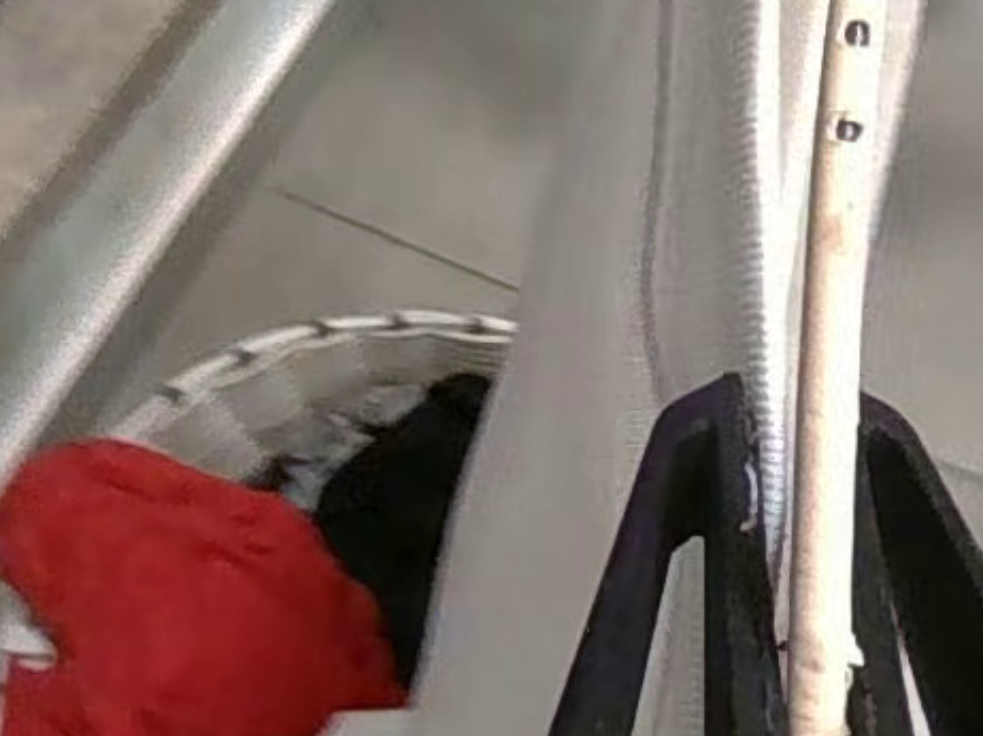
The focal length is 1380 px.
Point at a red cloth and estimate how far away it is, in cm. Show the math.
Position in the image: (205, 617)
Opposite edges: (6, 682), (393, 679)
Size in the image = √((393 − 6)² + (682 − 679)²) = 387 px
Real size ≈ 16.9 cm
Depth = focal length × real size ÷ size in the image = 1380 × 16.9 ÷ 387 = 60.3 cm
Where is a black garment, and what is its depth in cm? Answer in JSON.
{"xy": [386, 500], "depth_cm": 70.1}
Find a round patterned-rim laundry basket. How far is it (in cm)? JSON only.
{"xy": [273, 411], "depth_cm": 75.2}
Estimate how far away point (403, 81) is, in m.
1.244
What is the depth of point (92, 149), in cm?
85.6
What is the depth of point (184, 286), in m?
1.101
